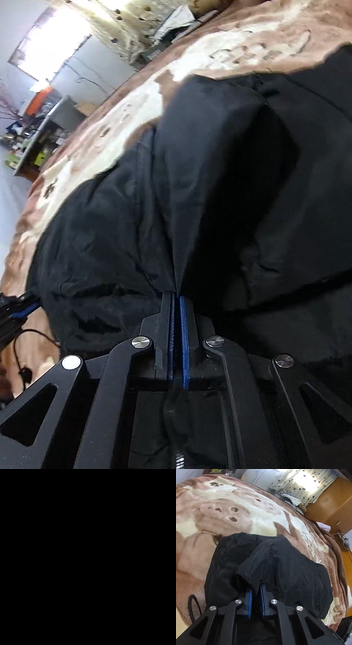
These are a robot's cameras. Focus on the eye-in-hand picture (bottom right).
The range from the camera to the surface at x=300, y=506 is 1.282 m.
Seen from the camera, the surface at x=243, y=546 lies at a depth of 0.169 m.
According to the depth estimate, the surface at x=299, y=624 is 0.047 m from the camera.
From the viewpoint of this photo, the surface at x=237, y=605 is 0.068 m away.
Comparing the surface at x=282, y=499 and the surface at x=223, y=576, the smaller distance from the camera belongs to the surface at x=223, y=576.
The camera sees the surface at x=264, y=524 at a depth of 0.361 m.
